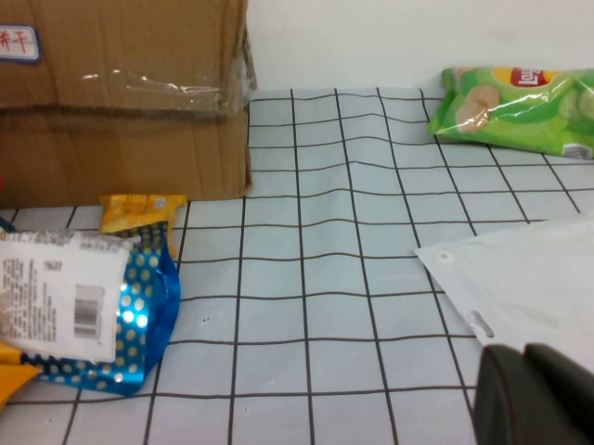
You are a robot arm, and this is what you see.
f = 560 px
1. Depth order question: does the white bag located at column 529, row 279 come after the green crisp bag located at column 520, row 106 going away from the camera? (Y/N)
N
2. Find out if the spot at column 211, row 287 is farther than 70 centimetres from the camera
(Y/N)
N
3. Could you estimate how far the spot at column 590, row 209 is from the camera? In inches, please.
Estimated at 20 inches.
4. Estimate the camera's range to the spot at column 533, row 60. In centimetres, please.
Roughly 62 centimetres.
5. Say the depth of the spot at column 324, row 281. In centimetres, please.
I'd estimate 43 centimetres.
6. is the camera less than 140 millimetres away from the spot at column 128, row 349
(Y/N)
N
